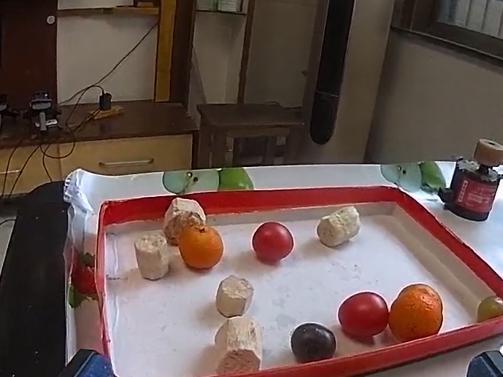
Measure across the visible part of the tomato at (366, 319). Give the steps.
Actual size ≈ 3.2 cm
Opposite edges: (348, 297), (378, 334)
Apparent size = √((378 − 348)² + (334 − 297)²) = 48 px
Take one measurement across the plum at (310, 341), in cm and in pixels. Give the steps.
Actual size ≈ 2.8 cm
Opposite edges: (291, 345), (335, 338)
Apparent size = √((335 − 291)² + (345 − 338)²) = 45 px
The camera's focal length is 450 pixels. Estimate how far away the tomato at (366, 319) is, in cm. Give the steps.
Distance = focal length × actual size ÷ apparent size = 450 × 3.2 ÷ 48 = 30.0 cm
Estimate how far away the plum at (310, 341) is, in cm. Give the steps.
Distance = focal length × actual size ÷ apparent size = 450 × 2.8 ÷ 45 = 28.0 cm
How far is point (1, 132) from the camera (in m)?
1.565
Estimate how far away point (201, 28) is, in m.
1.980
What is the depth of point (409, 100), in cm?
210.6
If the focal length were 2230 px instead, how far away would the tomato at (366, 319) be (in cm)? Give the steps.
Distance = focal length × actual size ÷ apparent size = 2230 × 3.2 ÷ 48 = 148.7 cm
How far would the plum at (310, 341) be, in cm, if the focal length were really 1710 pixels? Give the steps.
Distance = focal length × actual size ÷ apparent size = 1710 × 2.8 ÷ 45 = 106.4 cm
